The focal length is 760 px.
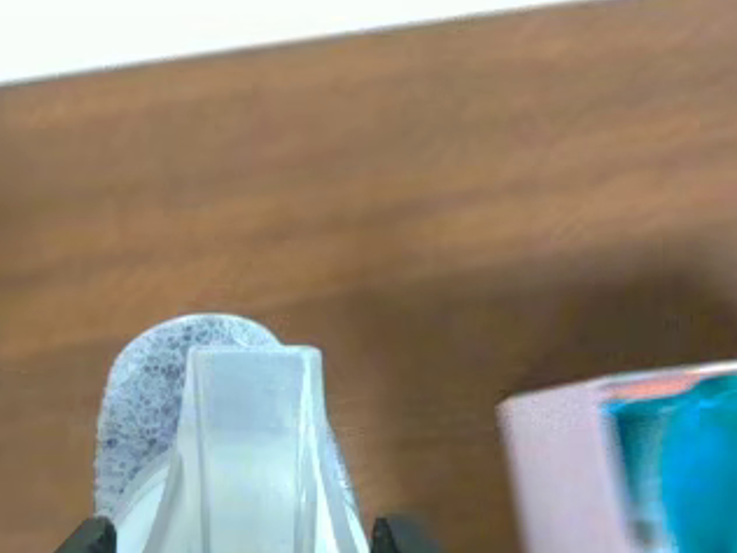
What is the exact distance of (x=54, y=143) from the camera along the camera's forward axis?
0.38 meters

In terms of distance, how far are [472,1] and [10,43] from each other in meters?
0.26

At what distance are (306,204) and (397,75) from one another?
94 mm

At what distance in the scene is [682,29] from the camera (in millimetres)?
483

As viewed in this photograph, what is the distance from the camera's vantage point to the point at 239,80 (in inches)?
16.23

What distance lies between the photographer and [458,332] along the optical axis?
40.1 cm

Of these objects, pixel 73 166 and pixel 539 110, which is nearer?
pixel 73 166

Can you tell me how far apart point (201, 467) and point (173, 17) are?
13.91 inches

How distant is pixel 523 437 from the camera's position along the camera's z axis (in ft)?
1.22

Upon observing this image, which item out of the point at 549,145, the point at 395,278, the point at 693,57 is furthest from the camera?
the point at 693,57

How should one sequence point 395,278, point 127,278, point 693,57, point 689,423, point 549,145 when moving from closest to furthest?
point 689,423 → point 127,278 → point 395,278 → point 549,145 → point 693,57

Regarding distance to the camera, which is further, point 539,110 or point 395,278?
point 539,110

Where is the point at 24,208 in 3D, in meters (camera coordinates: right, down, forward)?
(-0.177, -0.035, 0.369)

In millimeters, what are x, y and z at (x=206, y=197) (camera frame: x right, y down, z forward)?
(-86, -42, 392)

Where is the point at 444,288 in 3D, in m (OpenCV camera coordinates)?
(0.038, 0.006, 0.405)

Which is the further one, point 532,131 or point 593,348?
point 532,131

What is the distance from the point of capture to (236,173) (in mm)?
398

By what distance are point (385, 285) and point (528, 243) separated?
8.2 cm

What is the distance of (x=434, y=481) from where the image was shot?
1.242ft

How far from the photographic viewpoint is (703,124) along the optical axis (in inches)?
18.42

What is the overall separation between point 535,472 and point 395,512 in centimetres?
6.8

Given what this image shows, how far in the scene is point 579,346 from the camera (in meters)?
0.41

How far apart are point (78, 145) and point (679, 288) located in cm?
33.2
